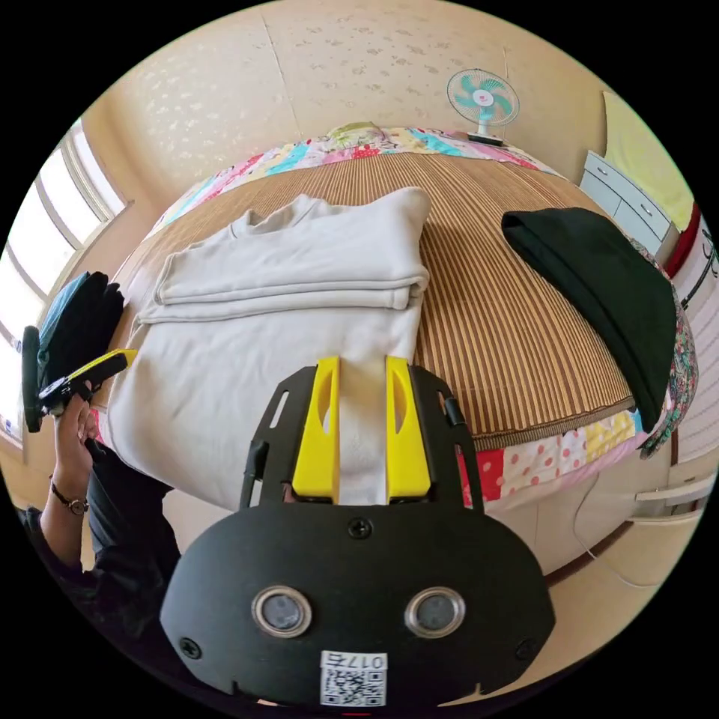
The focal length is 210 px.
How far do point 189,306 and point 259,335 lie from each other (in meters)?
0.15

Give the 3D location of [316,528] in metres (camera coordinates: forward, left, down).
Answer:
(0.045, 0.011, 0.042)

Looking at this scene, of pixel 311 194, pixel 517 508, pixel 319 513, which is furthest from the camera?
pixel 311 194

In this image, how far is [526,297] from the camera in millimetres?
207

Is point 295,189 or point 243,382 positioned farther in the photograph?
point 295,189

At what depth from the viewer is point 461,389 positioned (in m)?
0.17

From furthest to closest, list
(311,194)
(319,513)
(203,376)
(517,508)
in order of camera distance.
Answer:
(311,194) → (203,376) → (517,508) → (319,513)

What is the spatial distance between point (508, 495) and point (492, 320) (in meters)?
0.18

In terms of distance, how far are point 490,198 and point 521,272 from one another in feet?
0.84

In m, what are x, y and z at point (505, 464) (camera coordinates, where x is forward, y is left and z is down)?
(0.144, -0.124, 0.084)

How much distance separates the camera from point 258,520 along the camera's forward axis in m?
0.04

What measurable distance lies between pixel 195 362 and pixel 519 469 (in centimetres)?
36.2

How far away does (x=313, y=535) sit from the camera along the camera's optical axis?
0.04 metres

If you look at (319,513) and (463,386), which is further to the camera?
(463,386)

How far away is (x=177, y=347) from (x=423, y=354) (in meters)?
0.31

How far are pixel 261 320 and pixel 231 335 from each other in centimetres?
4.2

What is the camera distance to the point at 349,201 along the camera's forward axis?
34.3cm

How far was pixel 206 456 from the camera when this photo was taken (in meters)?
0.17

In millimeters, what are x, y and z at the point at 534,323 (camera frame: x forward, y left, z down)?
(191, -201, -50)

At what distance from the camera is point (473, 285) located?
0.22 meters

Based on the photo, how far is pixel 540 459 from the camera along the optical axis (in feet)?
0.46

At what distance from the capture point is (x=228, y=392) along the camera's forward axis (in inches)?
7.45

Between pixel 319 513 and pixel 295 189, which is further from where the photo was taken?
pixel 295 189
